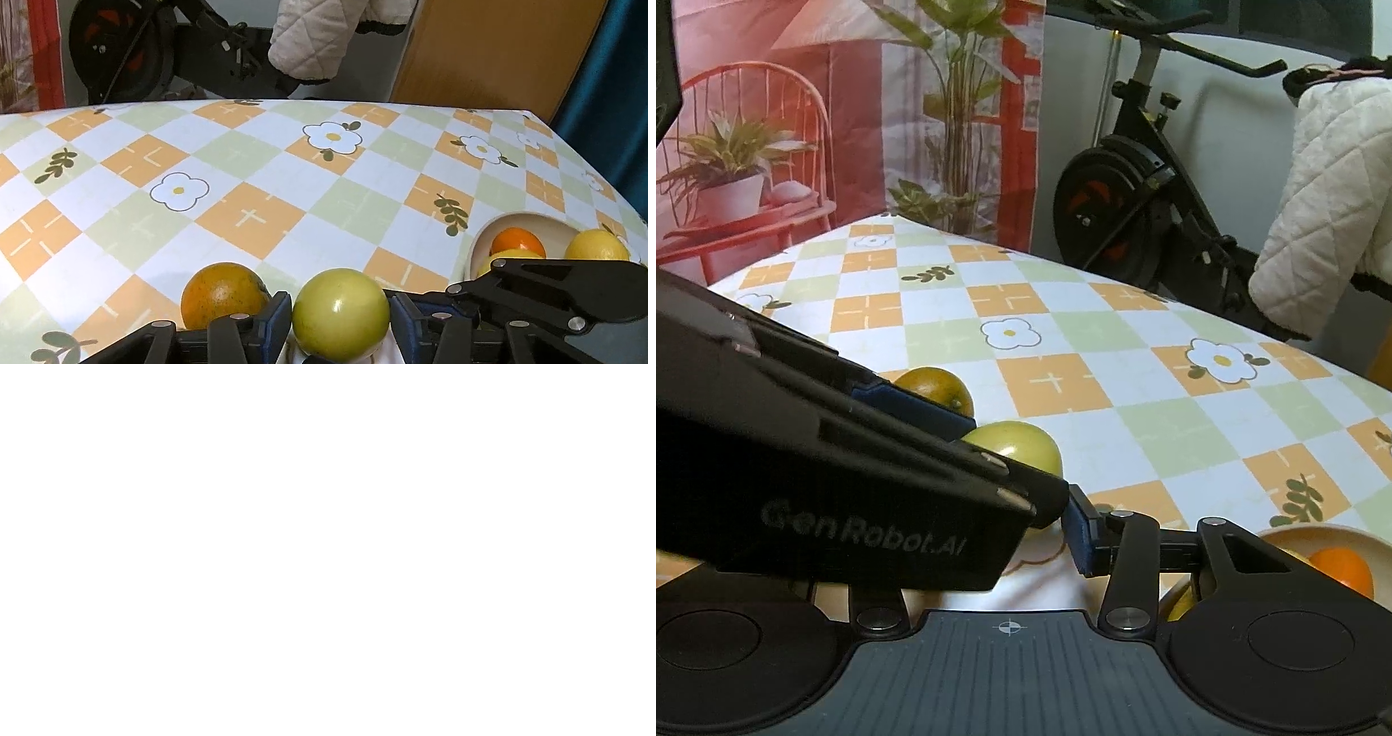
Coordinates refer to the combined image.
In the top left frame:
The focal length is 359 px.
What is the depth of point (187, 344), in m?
0.096
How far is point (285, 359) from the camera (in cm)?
17.1
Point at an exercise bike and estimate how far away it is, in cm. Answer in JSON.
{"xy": [147, 38], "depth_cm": 85.8}
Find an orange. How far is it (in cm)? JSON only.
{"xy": [223, 294], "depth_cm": 14.7}
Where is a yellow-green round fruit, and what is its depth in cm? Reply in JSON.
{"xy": [340, 313], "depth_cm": 14.3}
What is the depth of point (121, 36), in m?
0.842
